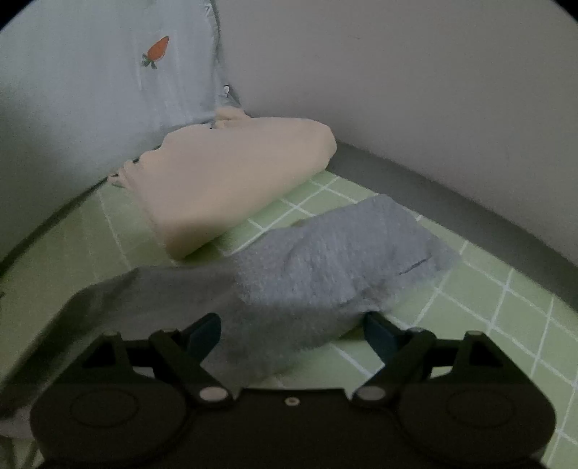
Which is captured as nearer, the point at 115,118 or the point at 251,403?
the point at 251,403

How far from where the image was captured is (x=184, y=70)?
0.342m

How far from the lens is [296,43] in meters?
0.252

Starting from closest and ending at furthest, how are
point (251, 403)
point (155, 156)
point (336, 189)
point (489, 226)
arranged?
point (251, 403), point (489, 226), point (336, 189), point (155, 156)

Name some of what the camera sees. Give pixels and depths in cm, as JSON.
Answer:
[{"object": "folded beige garment", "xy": [231, 180], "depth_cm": 20.5}]

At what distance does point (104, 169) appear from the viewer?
1.069 ft

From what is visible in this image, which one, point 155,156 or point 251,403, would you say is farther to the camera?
point 155,156

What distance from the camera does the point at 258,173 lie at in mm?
215

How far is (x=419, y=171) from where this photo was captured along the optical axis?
24.3 cm

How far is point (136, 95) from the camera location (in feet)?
1.006

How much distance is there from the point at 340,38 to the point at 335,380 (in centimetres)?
29.3

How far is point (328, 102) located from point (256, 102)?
149 millimetres

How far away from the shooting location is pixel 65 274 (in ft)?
0.735

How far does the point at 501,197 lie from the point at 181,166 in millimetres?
295

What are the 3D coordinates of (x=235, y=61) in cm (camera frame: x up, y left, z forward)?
(29.2, 9.1, 34.8)

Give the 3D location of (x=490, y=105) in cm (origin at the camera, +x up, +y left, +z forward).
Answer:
(11.1, -15.5, 14.9)

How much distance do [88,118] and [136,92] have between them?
83mm

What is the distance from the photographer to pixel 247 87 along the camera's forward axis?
369 millimetres
